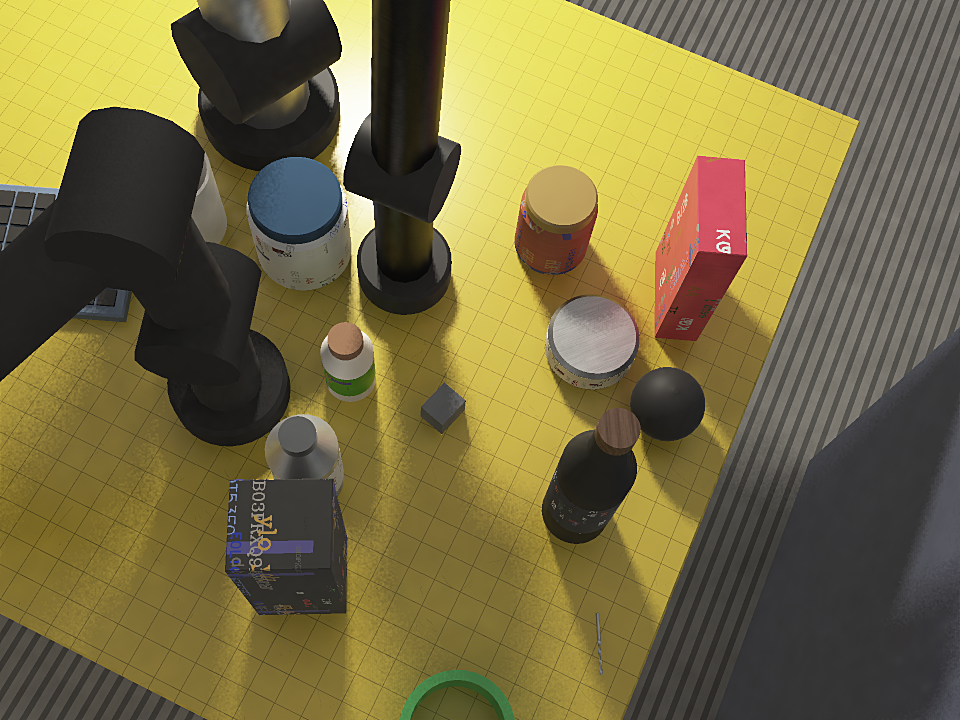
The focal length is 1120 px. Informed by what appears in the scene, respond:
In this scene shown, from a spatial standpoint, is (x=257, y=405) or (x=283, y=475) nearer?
(x=283, y=475)

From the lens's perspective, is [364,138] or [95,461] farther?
[95,461]

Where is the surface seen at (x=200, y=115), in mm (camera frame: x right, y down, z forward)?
(-273, -239, 1090)

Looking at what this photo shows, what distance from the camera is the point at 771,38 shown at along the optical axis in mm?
2311

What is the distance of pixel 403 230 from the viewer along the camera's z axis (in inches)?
36.93

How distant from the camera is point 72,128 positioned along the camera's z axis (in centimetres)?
111.3

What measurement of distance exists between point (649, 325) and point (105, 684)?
1.161m

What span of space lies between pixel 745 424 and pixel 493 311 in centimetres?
104.4

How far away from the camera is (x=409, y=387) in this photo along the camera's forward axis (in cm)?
102.9

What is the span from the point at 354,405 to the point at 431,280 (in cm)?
13.5

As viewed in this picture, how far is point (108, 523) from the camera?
3.172 ft

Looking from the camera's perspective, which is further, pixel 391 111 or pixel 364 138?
pixel 364 138

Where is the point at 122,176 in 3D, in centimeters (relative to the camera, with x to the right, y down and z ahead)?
(-21.3, -11.0, 66.6)

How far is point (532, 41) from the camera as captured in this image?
3.886 ft

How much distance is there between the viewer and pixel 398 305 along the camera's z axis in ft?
3.391

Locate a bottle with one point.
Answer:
(592, 478)

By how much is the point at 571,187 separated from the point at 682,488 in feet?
0.951

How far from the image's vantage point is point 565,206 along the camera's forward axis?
1000mm
